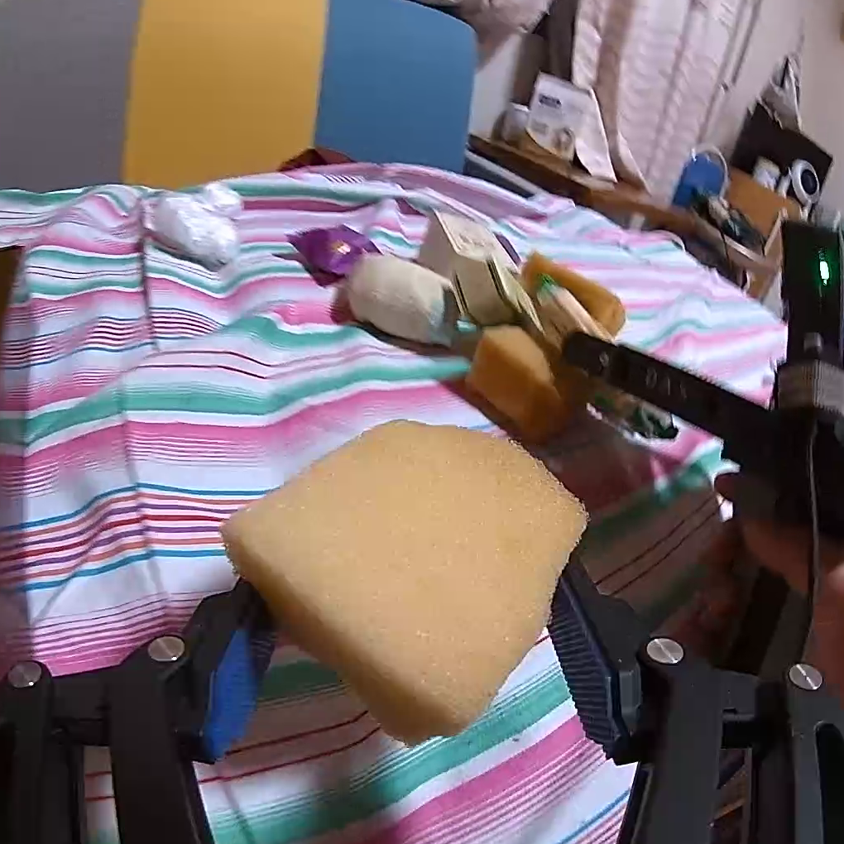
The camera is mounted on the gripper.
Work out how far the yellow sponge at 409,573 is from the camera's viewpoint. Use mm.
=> 95 mm
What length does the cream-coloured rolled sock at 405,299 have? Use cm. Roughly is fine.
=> 7 cm
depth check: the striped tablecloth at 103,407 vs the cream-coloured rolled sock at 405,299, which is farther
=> the cream-coloured rolled sock
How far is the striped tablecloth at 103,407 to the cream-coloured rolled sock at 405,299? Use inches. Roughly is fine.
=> 7 in
